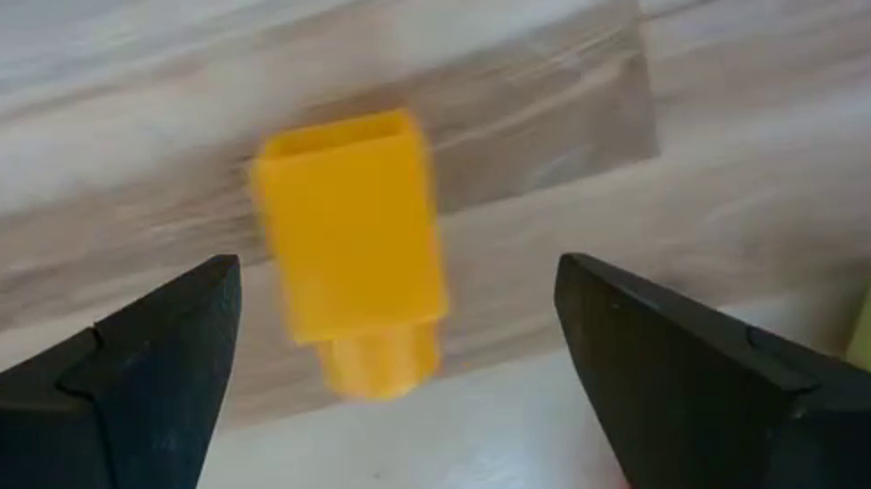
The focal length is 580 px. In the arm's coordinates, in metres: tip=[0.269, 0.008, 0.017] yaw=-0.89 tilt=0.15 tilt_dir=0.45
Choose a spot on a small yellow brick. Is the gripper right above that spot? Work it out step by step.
Small yellow brick: pixel (352, 257)
Where the gripper would land: (408, 280)
Error right in the picture ≈ -0.010 m
Error up in the picture ≈ 0.005 m
Picture right, in the arm's axes = (cos(yaw), sin(yaw)) = (cos(-0.89), sin(-0.89)) = (0.629, -0.777)
Picture up, in the arm's axes = (-sin(yaw), cos(yaw)) = (0.777, 0.629)
Move = error right × picture right + error up × picture up = -0.010 × (0.629, -0.777) + 0.005 × (0.777, 0.629) = (-0.002, 0.011) m
Goal = tip + move = (0.269, 0.008) + (-0.002, 0.011) = (0.267, 0.019) m
Distance to move = √((-0.002)² + 0.011²) = 0.011 m
Lined up (within 0.02 m)? 0.011 < 0.02, so yes
